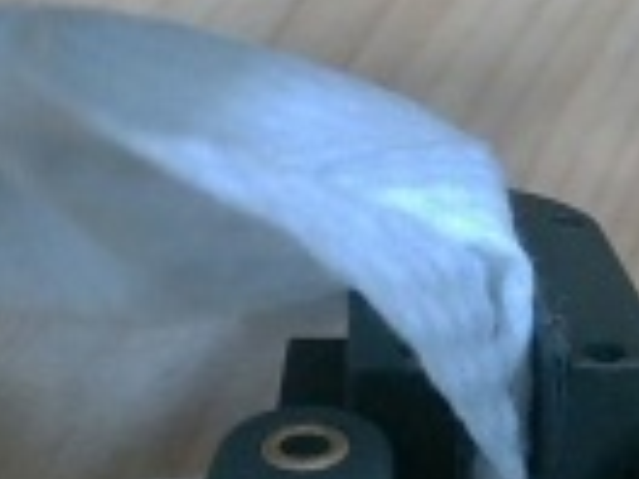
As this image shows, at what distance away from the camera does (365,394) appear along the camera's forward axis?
0.08m

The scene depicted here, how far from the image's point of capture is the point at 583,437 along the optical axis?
75mm

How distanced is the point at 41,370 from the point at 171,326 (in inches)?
0.76

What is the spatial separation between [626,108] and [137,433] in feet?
0.33

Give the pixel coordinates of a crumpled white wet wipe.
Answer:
(191, 176)

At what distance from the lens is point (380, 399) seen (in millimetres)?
79

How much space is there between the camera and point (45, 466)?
0.14 metres

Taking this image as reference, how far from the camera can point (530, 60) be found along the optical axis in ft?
0.63

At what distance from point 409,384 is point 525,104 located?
0.380 ft

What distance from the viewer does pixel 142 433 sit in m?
0.15

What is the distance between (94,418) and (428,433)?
0.262 ft

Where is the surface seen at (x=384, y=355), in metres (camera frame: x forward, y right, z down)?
(0.079, 0.005, 0.009)

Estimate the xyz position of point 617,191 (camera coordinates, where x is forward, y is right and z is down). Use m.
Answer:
(0.173, 0.050, -0.008)

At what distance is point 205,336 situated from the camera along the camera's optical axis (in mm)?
155

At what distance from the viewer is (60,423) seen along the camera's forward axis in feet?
0.48
